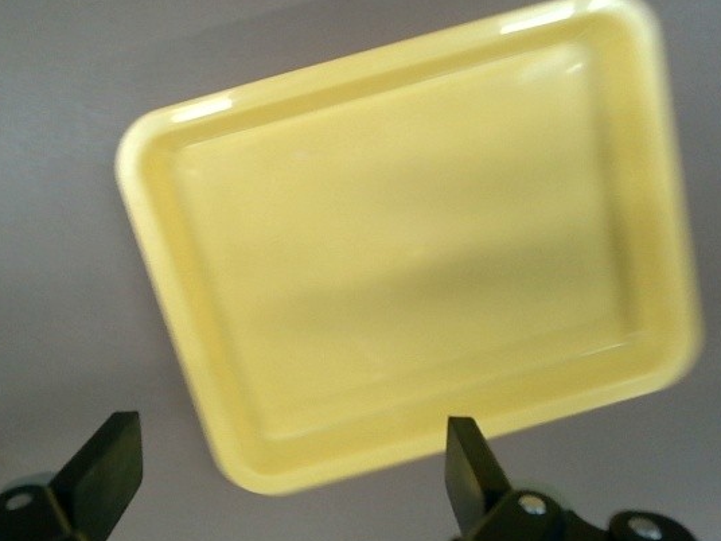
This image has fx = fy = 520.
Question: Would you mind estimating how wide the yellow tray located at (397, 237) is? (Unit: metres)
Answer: Probably around 0.340 meters.

